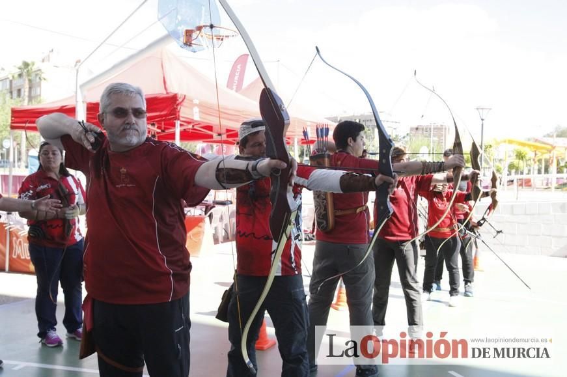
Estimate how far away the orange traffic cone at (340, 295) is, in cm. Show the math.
Opposite edges: (342, 279), (332, 308)
True size: about 29.5 cm
Size in pixels = sqrt((342 - 332)^2 + (308 - 279)^2) = 31 px
Focal length: about 500 px
Depth = focal length * true size / size in pixels = 500 * 29.5 / 31 = 475.8 cm
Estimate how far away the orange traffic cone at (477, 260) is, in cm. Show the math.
Opposite edges: (476, 250), (481, 271)
True size: about 31.8 cm
Size in pixels = sqrt((481 - 476)^2 + (271 - 250)^2) = 22 px
Depth = focal length * true size / size in pixels = 500 * 31.8 / 22 = 722.7 cm
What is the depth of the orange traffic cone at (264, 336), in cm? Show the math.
Opposite edges: (264, 319), (264, 350)
True size: about 22.5 cm
Size in pixels = 350 - 319 = 31 px
Depth = focal length * true size / size in pixels = 500 * 22.5 / 31 = 362.9 cm
